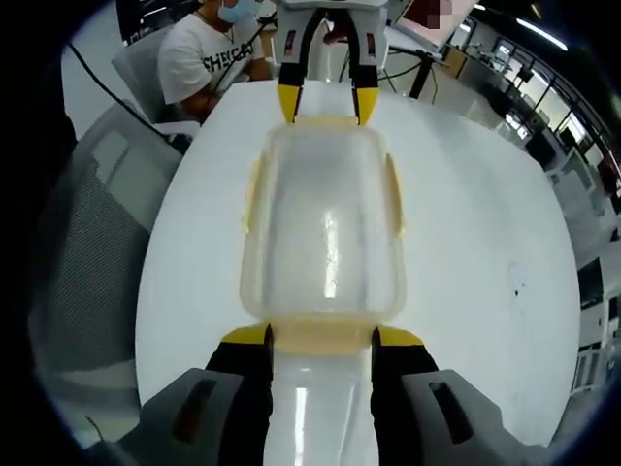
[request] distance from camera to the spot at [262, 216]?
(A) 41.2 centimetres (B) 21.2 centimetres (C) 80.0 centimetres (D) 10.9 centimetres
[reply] (B)
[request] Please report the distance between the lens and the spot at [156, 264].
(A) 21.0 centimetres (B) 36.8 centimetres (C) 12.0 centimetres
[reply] (A)
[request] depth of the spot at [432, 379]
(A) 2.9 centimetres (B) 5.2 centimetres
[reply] (B)
